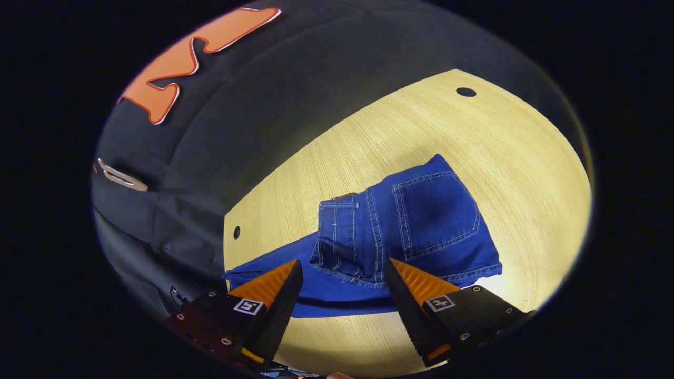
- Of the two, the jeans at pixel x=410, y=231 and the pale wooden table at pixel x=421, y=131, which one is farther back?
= pale wooden table
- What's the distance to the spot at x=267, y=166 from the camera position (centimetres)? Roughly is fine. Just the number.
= 47
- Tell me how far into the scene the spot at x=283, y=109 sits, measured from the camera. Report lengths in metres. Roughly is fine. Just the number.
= 0.32
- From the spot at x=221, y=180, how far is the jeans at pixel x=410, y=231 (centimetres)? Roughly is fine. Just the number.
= 53
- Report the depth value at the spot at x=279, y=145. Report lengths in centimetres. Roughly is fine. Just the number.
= 42
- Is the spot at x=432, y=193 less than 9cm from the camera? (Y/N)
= N
